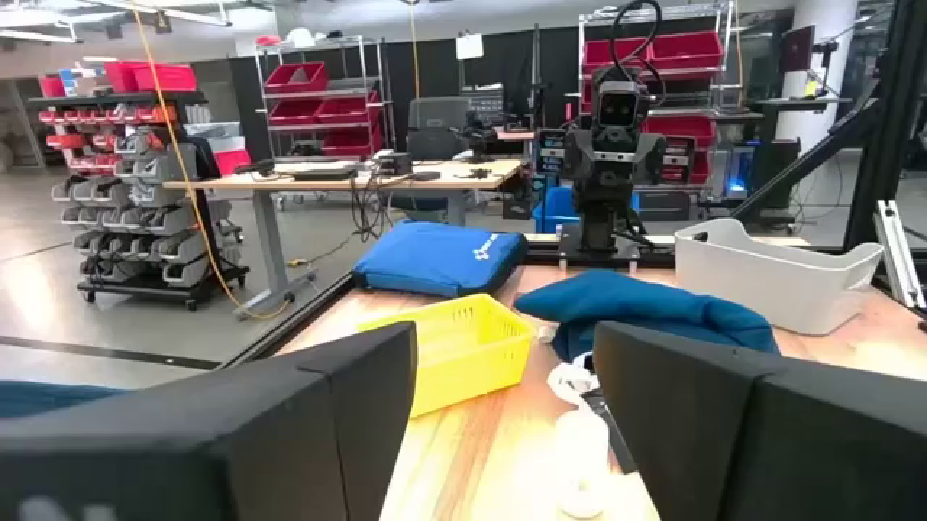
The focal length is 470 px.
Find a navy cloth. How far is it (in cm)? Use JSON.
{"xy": [600, 295], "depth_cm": 42.7}
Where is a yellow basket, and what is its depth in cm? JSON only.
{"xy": [474, 335], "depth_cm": 52.2}
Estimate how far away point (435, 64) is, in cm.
429.9
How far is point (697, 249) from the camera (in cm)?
58.3
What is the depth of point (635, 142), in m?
0.548
